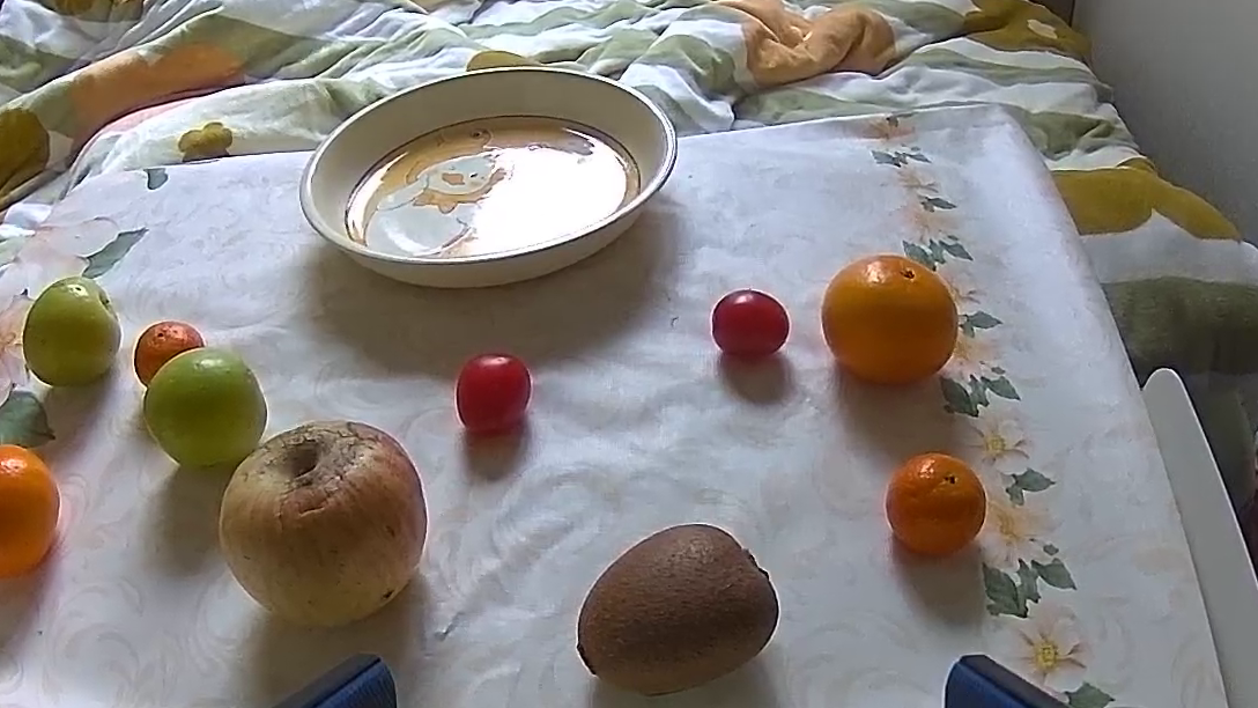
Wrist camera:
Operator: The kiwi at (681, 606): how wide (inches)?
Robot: approx. 2.4 inches
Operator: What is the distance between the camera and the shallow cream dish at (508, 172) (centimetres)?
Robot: approx. 45.1 centimetres
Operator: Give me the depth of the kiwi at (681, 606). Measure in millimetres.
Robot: approx. 252 millimetres
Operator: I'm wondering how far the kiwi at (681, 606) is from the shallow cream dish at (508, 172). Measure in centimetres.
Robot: approx. 29.6 centimetres
